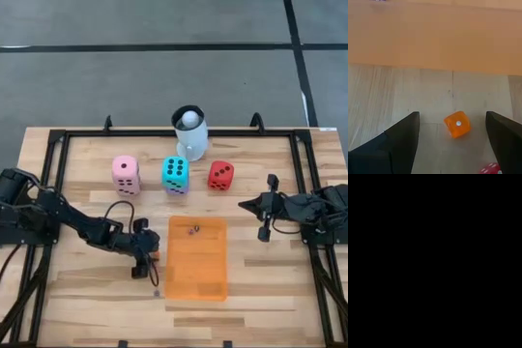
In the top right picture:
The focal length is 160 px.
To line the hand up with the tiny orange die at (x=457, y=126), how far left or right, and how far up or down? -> 0.1 cm to the right and 0.4 cm down.
